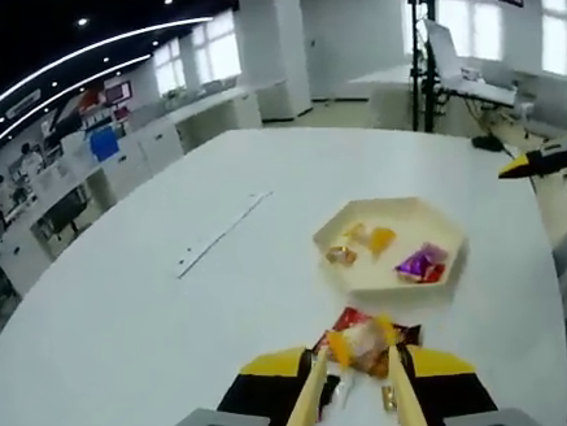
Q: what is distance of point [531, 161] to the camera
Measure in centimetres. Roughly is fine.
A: 23 cm
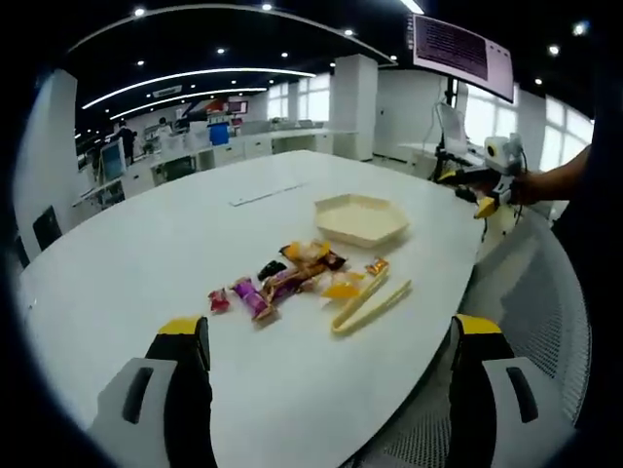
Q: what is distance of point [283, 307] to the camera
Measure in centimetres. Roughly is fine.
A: 27 cm
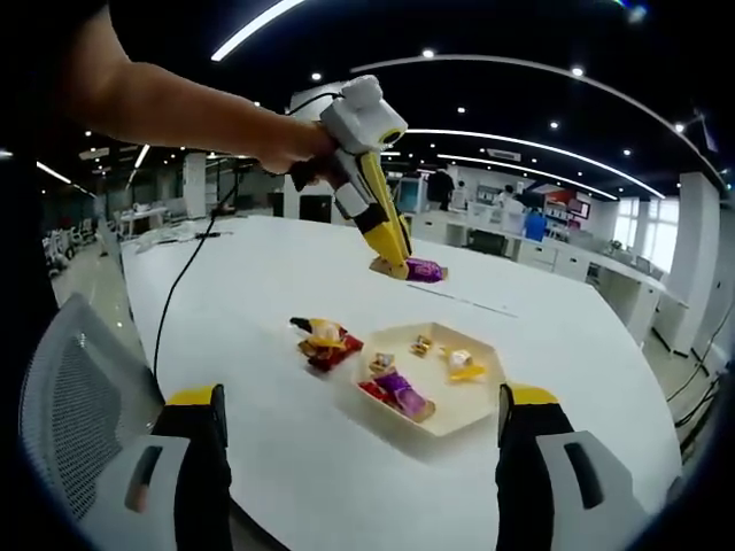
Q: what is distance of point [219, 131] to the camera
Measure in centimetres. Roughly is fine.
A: 18 cm
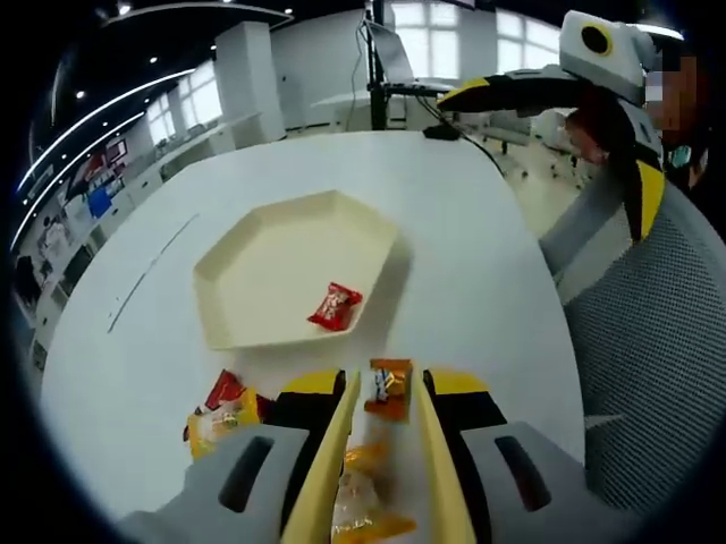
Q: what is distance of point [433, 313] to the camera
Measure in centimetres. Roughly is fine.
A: 19 cm
